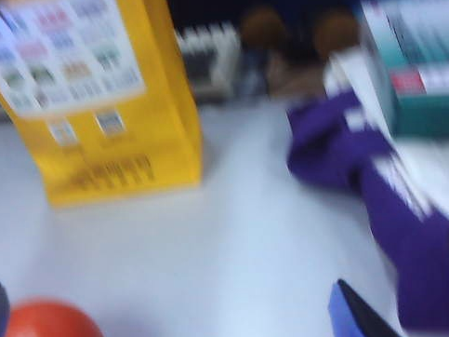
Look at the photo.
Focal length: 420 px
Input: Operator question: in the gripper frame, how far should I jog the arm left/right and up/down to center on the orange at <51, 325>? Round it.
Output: left: 3 inches, down: 5 inches
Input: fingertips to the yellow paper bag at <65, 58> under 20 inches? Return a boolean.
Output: true
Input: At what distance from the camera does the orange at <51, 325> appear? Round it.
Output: 8 inches
